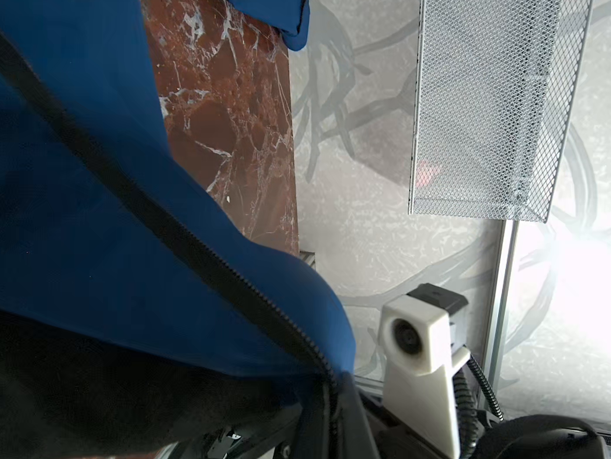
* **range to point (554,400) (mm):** 557
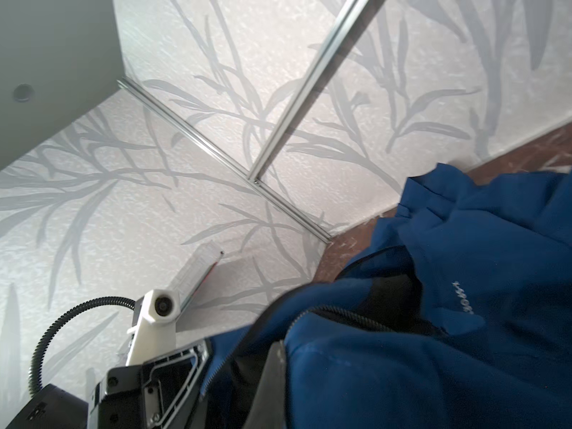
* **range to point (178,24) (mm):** 627
